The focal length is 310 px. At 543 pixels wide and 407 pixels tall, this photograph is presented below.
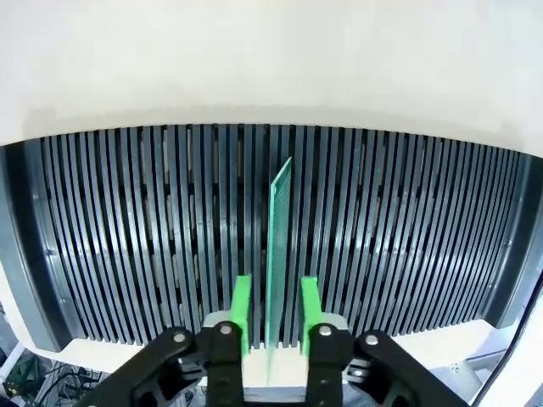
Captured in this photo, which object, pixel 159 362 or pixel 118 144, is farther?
pixel 118 144

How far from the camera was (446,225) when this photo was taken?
0.215 metres

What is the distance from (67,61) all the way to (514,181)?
38.2 centimetres

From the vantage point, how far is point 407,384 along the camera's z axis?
74 mm

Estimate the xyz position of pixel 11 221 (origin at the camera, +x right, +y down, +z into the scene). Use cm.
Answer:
(-18.7, 0.7, 16.0)

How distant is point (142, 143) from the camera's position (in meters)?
0.179

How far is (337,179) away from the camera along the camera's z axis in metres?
0.200

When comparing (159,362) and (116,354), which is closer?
(159,362)

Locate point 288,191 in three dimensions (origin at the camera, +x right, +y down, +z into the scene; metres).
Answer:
(0.011, -0.013, 0.196)

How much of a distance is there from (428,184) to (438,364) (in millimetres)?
254

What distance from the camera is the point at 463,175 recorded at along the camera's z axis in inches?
8.02

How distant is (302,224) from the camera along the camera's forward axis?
205 mm

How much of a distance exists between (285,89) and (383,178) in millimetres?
92

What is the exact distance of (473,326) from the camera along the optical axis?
0.292 m

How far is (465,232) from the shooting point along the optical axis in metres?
0.220

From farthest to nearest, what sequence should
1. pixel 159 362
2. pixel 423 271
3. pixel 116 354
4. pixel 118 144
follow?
pixel 116 354
pixel 423 271
pixel 118 144
pixel 159 362

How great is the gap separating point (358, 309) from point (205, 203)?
0.498ft

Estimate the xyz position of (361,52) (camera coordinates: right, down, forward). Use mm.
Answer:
(64, -113, 189)

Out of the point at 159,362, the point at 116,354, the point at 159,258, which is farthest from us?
the point at 116,354

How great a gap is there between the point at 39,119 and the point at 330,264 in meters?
0.256

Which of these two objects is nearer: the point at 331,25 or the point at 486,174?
the point at 331,25

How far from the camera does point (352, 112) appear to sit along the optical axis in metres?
0.203

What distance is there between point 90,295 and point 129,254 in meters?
0.057
